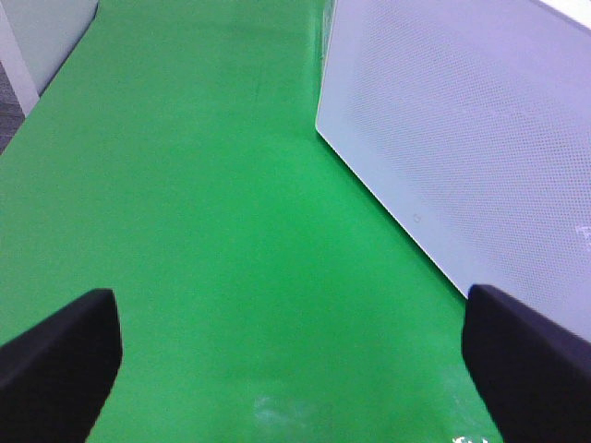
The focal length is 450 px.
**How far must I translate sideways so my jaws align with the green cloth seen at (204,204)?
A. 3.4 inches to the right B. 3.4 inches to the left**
B

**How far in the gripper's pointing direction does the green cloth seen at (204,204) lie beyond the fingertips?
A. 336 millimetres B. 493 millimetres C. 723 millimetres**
A

